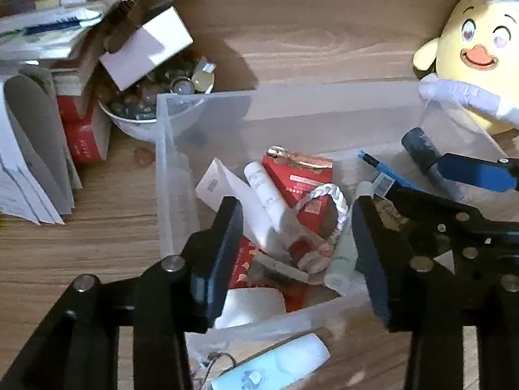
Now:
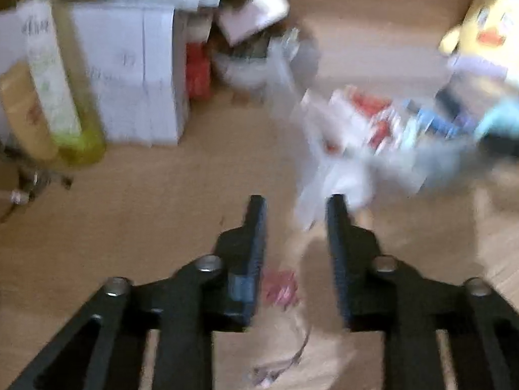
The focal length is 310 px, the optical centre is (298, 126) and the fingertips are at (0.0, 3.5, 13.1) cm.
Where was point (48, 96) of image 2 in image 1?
out of view
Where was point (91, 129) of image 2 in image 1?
out of view
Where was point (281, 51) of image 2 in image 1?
[167, 105]
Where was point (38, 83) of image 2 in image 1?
out of view
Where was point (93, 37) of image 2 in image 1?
out of view
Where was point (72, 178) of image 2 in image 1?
out of view
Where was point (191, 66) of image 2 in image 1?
[71, 127]
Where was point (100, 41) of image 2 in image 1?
out of view
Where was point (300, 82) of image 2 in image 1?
[201, 138]
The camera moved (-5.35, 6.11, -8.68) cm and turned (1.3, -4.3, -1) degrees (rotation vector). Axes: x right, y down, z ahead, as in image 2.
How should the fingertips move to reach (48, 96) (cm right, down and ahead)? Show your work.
Match in image 1: out of view, so can't triangulate
Depth ~ 19.0 cm
Right of the camera ~ -20.2 cm
Down from the camera ~ -2.4 cm
Offset = (right, down, depth) - fingertips = (-20.2, -2.4, 19.0) - (0.0, 3.5, 13.1) = (-20.2, -5.9, 5.9) cm
Would closing now pinch that exact spot? no
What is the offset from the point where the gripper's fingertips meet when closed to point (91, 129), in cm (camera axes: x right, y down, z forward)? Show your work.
Match in image 1: out of view, so can't triangulate
Depth ~ 24.0 cm
Right of the camera ~ -19.1 cm
Down from the camera ~ 0.2 cm
Offset = (right, down, depth) - fingertips = (-19.1, 0.2, 24.0) - (0.0, 3.5, 13.1) = (-19.1, -3.3, 10.9) cm
Would closing now pinch that exact spot? no
